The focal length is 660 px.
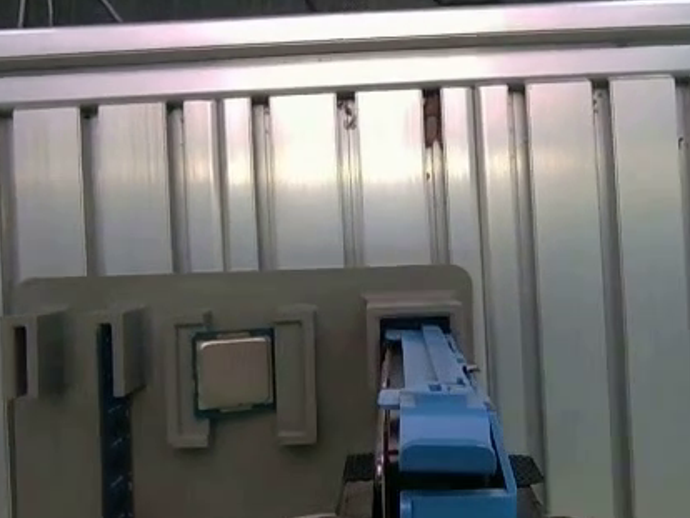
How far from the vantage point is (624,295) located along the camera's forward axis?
302 mm

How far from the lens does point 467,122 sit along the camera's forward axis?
0.305 metres

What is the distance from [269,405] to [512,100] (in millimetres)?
180

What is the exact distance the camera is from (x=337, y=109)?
0.310 metres

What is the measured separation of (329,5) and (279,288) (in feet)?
3.134

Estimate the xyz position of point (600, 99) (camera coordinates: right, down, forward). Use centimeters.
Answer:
(12.3, -7.7, 30.6)

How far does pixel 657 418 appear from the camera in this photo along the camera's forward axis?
0.303 m

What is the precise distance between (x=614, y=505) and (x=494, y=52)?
0.722ft

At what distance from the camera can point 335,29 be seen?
0.306 m

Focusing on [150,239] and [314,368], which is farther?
[150,239]

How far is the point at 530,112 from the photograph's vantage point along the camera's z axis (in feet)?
0.994

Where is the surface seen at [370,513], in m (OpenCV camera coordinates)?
(0.005, 0.048, 0.127)

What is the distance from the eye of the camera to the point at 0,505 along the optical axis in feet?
1.051

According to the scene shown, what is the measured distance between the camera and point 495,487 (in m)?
0.127

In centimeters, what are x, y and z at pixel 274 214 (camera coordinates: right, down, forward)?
(-3.2, -2.1, 31.1)

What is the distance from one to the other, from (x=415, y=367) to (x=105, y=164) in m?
0.199

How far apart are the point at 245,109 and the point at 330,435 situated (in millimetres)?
155

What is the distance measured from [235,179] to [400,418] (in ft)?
0.653

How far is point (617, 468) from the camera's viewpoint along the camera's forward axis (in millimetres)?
305
